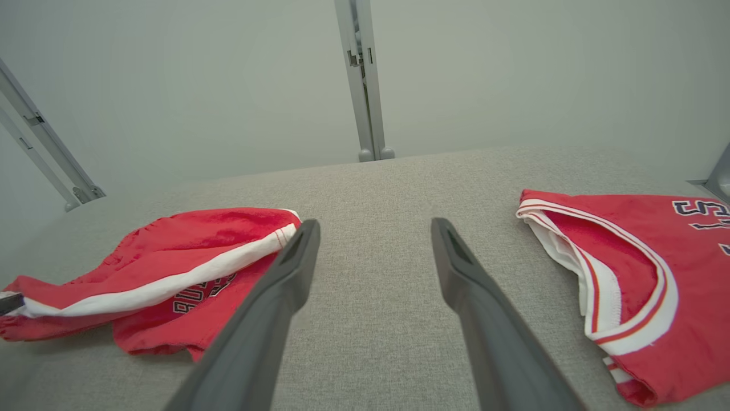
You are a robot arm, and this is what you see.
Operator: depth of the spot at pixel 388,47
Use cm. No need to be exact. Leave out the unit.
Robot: 67
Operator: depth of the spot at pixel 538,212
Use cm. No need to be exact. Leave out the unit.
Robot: 28
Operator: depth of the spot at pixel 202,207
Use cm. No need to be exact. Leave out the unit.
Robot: 43
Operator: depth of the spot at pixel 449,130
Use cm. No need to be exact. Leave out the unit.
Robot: 78
